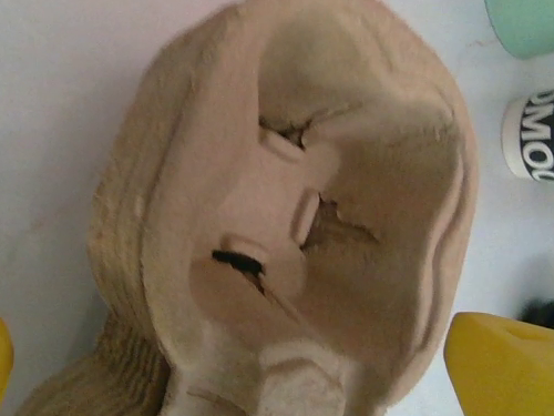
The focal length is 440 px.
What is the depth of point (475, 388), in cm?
8.5
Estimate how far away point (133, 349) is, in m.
0.108
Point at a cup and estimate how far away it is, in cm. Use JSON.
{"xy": [537, 124], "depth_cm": 29.0}
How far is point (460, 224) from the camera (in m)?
0.134
